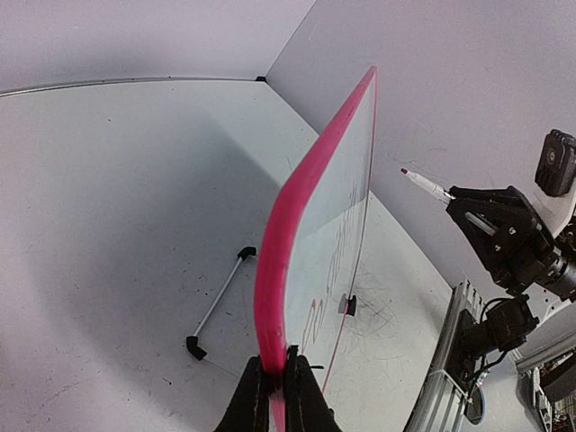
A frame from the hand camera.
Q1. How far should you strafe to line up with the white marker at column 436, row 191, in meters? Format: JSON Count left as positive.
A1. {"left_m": -0.132}

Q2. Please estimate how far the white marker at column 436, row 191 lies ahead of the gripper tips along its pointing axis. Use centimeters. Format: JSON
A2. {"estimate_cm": 15.9}

